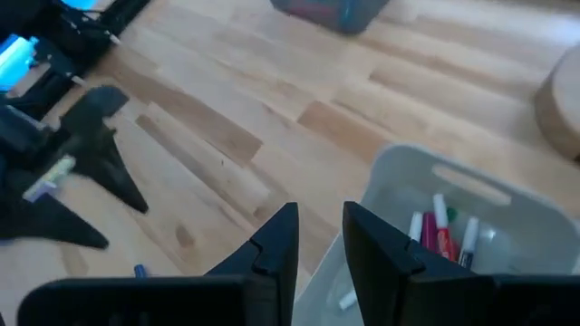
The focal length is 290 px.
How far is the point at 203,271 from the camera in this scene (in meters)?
0.333

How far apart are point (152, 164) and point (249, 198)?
174 millimetres

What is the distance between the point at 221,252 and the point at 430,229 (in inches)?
8.79

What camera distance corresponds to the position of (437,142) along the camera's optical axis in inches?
11.98

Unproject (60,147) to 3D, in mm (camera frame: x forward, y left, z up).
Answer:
(222, 181, 13)

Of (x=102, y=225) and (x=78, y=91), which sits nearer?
(x=102, y=225)

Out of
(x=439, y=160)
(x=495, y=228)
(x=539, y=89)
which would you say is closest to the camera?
(x=439, y=160)

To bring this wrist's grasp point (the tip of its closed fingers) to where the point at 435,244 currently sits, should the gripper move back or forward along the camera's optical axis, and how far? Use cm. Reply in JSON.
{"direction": "forward", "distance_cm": 14.7}

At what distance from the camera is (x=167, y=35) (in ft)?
1.764

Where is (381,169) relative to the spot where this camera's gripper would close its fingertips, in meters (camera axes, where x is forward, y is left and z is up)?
(0.150, -0.065, 0.014)

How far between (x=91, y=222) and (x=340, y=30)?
17.57 inches

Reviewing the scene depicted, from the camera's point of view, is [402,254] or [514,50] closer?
[402,254]

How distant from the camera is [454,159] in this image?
0.959 ft

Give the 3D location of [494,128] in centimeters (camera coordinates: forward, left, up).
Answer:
(29.1, -19.9, 3.6)

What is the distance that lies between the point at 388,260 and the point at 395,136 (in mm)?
278

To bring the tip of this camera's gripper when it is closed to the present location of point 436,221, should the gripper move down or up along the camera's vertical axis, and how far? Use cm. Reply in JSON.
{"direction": "down", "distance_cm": 3.3}

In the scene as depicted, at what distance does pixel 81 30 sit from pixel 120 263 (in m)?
0.460

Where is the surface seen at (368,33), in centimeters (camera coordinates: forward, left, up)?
(38.9, -9.7, 17.5)

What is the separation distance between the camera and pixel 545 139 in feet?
0.895

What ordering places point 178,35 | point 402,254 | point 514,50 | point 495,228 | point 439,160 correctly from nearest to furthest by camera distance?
point 402,254, point 439,160, point 495,228, point 514,50, point 178,35

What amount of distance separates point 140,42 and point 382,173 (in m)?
0.534

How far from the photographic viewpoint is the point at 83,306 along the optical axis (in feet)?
0.115

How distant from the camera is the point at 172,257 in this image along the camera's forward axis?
353mm

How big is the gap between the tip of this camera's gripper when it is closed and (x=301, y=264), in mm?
210

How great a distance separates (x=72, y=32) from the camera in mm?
538

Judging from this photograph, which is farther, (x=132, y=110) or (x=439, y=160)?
(x=132, y=110)

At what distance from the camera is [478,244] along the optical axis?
252mm
